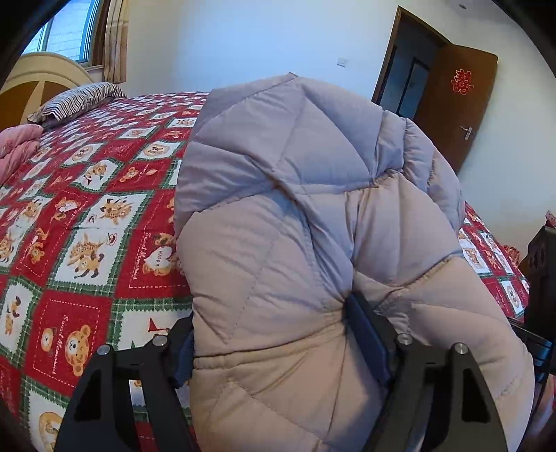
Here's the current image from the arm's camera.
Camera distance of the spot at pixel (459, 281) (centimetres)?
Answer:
8.7 cm.
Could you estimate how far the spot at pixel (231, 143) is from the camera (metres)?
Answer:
0.106 m from the camera.
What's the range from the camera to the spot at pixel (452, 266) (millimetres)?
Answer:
Roughly 95 mm.
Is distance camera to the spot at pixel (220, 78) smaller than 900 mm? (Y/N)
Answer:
N
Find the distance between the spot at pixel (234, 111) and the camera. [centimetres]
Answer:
Estimated at 10.8 cm.
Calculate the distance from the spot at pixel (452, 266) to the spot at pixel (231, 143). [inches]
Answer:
About 5.7 in apart.
